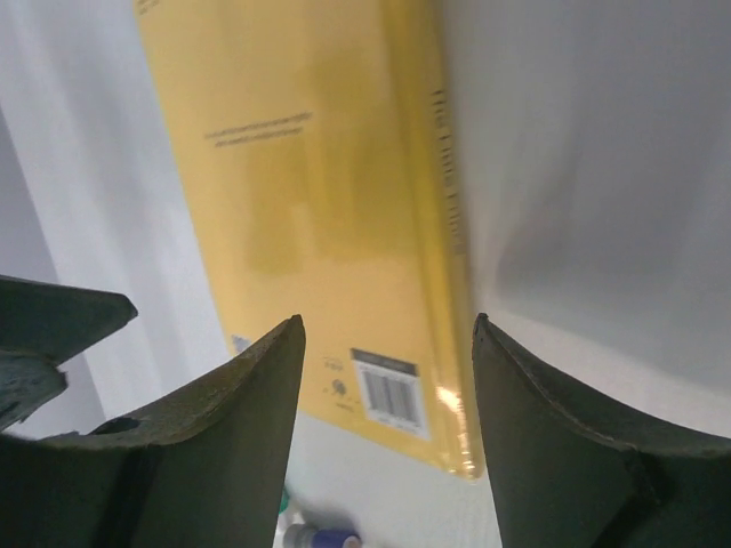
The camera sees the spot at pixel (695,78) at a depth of 10.0 cm.
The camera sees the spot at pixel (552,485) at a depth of 7.6 cm.
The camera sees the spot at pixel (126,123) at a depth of 28.7 cm.
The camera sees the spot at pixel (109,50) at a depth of 27.2 cm.
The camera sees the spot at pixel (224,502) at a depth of 8.0 cm.
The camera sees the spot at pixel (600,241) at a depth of 12.5 cm.
